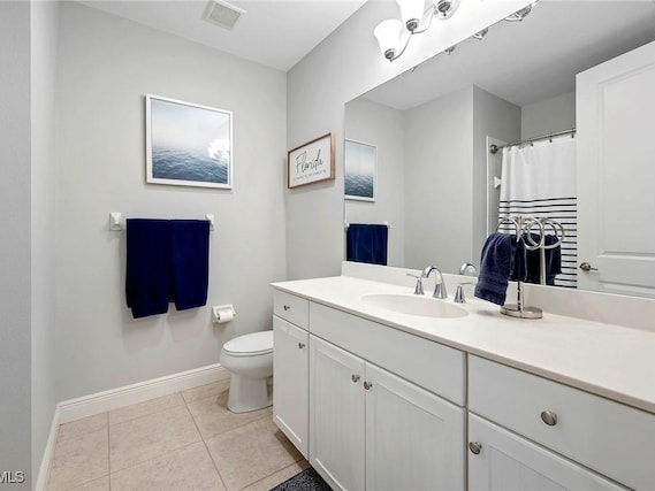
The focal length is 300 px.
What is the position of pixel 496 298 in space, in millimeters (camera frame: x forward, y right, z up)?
(986, 543, -171)

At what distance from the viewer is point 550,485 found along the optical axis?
623 millimetres

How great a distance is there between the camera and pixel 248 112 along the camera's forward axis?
2231 millimetres

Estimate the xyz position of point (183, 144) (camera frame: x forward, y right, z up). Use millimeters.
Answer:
(1934, -966, 678)

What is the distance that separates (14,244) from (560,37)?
77.5 inches

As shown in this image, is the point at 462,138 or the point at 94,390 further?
the point at 94,390

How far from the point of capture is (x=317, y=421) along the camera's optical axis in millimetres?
1248

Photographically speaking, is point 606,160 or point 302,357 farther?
point 302,357

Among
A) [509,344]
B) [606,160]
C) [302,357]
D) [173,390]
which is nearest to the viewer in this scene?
[509,344]

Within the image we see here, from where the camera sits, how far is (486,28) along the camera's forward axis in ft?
4.02

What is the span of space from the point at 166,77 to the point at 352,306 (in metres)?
1.93

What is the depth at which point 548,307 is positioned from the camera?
1.04 m

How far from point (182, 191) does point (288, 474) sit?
5.70 feet

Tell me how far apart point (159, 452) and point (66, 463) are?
0.41m

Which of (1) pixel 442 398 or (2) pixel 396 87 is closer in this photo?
(1) pixel 442 398

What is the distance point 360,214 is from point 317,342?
2.79 feet

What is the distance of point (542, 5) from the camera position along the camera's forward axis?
1.08 m

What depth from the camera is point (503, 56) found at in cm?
121

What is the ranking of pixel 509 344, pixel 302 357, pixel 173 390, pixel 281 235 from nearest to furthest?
pixel 509 344 < pixel 302 357 < pixel 173 390 < pixel 281 235

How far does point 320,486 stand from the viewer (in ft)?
4.16

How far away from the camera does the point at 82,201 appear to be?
1.64 m

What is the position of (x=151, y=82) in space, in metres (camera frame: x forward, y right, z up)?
(1.84, -1.13, 1.05)

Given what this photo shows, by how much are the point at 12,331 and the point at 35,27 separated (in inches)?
42.5
